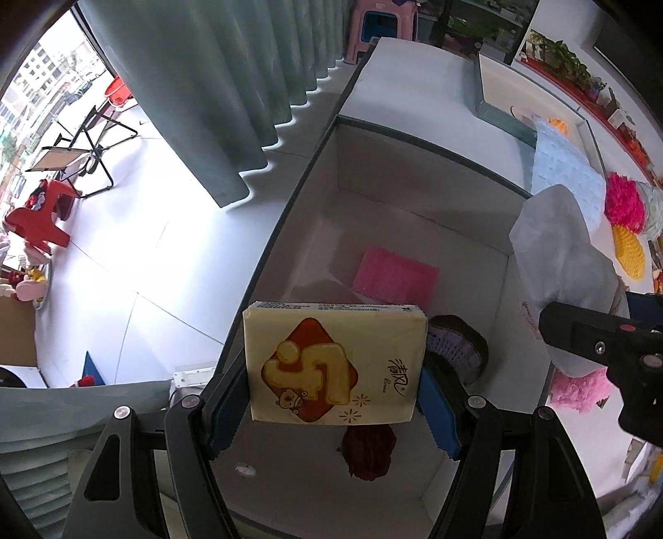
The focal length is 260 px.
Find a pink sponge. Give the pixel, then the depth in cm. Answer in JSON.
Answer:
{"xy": [396, 278], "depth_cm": 21.0}

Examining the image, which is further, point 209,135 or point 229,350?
point 209,135

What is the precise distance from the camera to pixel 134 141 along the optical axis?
1033 millimetres

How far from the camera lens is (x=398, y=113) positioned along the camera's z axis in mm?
277

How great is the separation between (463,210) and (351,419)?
193 millimetres

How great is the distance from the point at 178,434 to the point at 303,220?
0.529ft

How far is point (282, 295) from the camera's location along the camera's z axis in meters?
0.21

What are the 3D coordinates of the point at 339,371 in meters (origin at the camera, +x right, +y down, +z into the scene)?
(0.002, 0.035, 0.097)

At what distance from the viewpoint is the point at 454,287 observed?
0.742ft

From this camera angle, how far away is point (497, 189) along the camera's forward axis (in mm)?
154

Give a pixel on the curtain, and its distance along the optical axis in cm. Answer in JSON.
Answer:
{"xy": [216, 83], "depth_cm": 45.9}

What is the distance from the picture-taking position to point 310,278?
22.9cm

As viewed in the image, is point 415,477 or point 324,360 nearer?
point 324,360

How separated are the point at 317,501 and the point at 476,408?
212mm

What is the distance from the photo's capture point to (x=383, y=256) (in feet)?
0.70

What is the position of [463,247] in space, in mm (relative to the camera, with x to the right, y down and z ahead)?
(132, -36, 234)

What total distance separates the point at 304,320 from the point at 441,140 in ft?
0.98

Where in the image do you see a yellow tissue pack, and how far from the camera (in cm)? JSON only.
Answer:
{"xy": [334, 365], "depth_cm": 9.6}

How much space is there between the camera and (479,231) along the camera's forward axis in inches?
8.65

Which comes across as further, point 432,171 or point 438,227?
point 438,227
